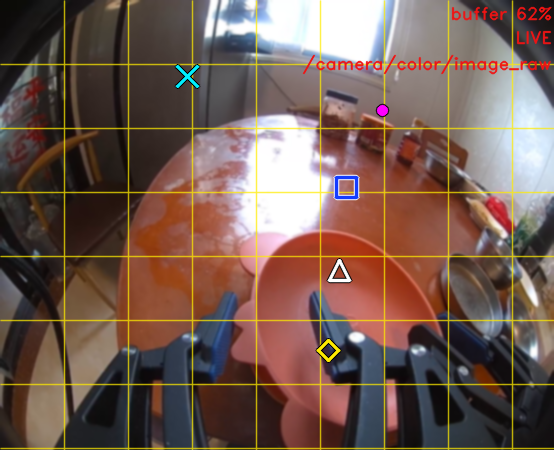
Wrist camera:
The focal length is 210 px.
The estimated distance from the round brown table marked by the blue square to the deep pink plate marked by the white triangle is 20.7 centimeters.
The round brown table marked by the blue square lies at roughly 32.3 centimeters from the camera.
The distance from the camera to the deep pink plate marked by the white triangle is 16.2 centimeters.
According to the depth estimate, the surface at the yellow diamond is 7.5 centimeters from the camera.
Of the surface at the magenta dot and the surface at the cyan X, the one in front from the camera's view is the surface at the cyan X.
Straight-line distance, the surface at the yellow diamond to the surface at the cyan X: 90.4 centimeters.
